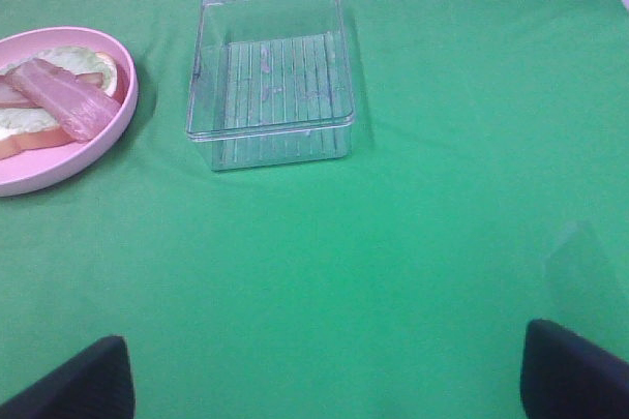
fingertip plane to the plate seen at (27, 171) = 339 millimetres
required lateral move for the plate seen at (27, 171) = left
